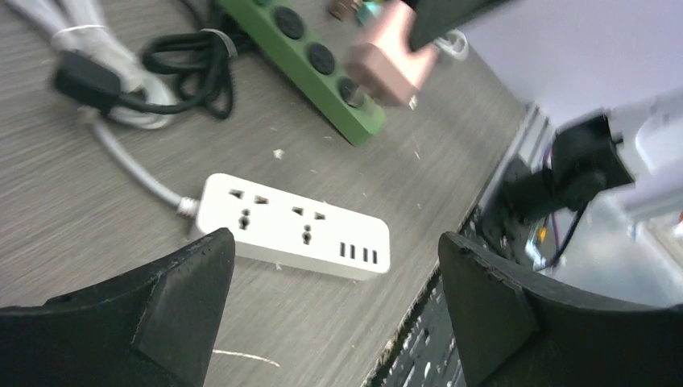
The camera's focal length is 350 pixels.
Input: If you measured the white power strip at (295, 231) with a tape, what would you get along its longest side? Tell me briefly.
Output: 15.8 centimeters.
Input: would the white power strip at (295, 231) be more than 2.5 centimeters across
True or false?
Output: True
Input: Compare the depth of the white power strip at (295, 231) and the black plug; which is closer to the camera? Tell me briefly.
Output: Closer: the black plug
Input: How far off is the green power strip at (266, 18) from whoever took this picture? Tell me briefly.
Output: Maybe 32.0 centimeters.
